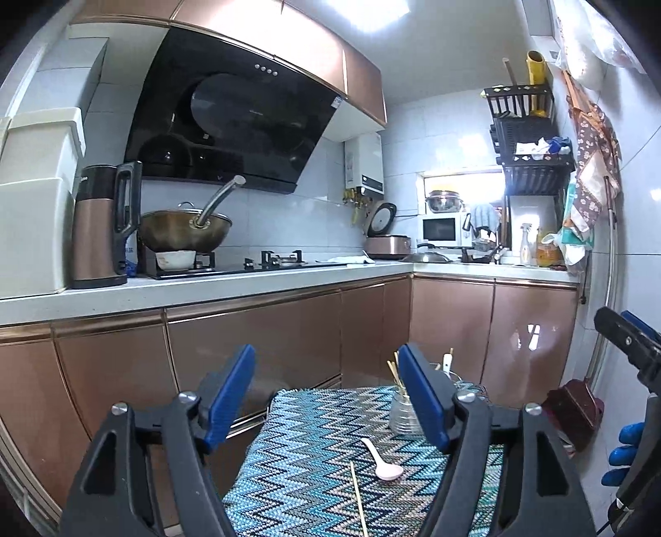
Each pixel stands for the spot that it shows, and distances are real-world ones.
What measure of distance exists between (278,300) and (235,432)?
0.387 m

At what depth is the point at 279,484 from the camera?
1.107ft

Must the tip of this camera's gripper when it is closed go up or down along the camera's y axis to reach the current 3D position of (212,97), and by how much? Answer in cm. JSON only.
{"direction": "up", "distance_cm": 66.9}

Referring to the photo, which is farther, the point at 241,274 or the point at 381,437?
the point at 241,274

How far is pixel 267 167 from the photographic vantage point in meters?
1.111

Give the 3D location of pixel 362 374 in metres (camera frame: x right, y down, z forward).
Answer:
(0.148, 0.402, 1.010)

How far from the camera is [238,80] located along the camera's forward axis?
0.687 metres

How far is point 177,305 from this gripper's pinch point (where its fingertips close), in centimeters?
44.9

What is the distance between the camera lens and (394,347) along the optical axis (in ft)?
3.997

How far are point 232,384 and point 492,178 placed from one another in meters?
1.987

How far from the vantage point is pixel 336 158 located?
1.645 metres

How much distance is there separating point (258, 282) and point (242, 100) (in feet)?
2.332

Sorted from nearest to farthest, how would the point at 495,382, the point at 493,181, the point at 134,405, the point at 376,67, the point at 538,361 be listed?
the point at 134,405
the point at 538,361
the point at 495,382
the point at 376,67
the point at 493,181

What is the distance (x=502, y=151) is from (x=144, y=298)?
1.535m

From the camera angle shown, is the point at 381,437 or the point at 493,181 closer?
the point at 381,437

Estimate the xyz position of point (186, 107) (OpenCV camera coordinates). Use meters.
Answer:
(-0.505, -0.614, 0.650)

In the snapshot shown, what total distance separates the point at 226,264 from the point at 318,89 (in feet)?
3.062

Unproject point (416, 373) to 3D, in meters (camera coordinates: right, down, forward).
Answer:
(0.038, 0.040, 0.098)

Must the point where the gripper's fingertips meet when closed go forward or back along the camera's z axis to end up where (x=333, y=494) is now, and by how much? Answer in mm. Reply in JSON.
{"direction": "forward", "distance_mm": 185}

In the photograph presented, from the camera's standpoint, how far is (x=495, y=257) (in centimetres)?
128.6

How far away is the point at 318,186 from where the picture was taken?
154.5cm

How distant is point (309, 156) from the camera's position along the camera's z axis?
1206 mm

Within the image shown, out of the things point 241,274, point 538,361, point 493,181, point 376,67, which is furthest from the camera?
point 493,181

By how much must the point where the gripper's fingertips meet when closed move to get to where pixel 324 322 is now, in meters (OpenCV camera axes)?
(-0.008, 0.108, 0.677)

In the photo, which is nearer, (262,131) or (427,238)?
(262,131)

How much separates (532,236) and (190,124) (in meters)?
1.920

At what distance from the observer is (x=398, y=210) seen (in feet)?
6.247
